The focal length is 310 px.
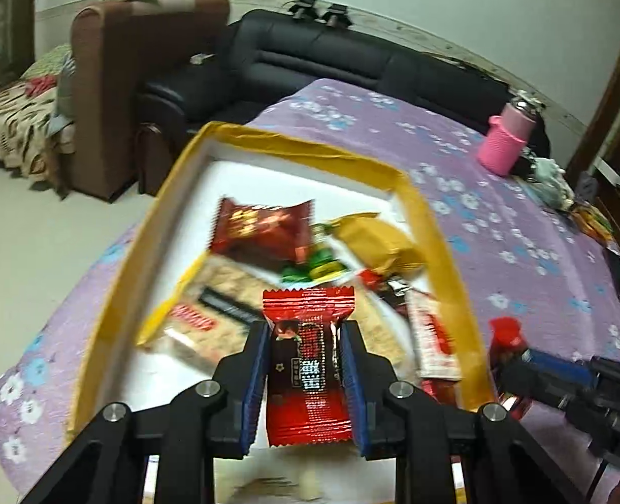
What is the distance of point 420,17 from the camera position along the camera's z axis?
1234 millimetres

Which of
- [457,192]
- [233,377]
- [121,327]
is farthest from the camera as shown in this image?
[457,192]

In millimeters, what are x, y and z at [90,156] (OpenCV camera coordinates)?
(-935, -410, 1048)

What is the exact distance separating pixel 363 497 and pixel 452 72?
169.0 cm

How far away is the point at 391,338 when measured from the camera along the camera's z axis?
0.679ft

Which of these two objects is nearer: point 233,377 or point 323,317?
point 233,377

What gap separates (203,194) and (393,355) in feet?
0.677

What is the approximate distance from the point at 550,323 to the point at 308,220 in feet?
1.007

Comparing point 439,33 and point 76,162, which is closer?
point 76,162

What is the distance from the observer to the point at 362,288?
23.2 cm

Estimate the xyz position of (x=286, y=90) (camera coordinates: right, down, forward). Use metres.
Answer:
(-0.108, -0.752, 1.317)

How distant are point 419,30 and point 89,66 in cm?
155.9

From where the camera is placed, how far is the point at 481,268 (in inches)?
12.37

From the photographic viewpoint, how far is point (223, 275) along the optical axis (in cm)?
19.0

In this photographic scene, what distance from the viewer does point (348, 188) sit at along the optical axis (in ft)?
1.107

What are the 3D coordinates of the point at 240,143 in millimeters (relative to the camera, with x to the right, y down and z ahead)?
(-71, -111, 301)

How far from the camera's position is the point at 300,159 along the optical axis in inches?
12.54

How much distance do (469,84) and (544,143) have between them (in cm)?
54.2

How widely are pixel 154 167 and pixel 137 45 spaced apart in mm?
552

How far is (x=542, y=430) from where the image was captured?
0.180 m

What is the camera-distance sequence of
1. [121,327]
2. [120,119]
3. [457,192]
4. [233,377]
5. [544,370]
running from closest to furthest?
[233,377], [544,370], [121,327], [457,192], [120,119]

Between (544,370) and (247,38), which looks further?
(247,38)

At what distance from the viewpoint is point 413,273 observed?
0.895ft
